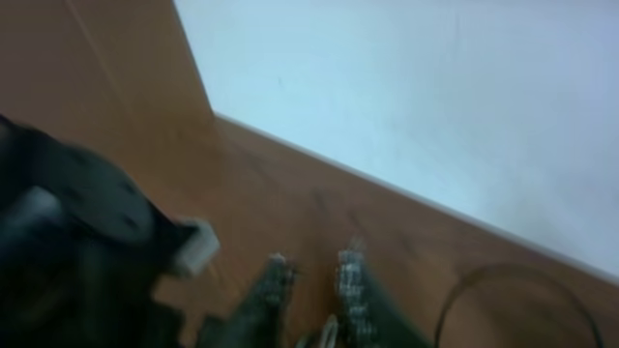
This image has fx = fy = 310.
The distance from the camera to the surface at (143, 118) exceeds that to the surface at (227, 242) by 265 mm.
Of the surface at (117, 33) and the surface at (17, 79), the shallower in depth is the surface at (17, 79).
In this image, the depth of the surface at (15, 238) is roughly 115 mm.
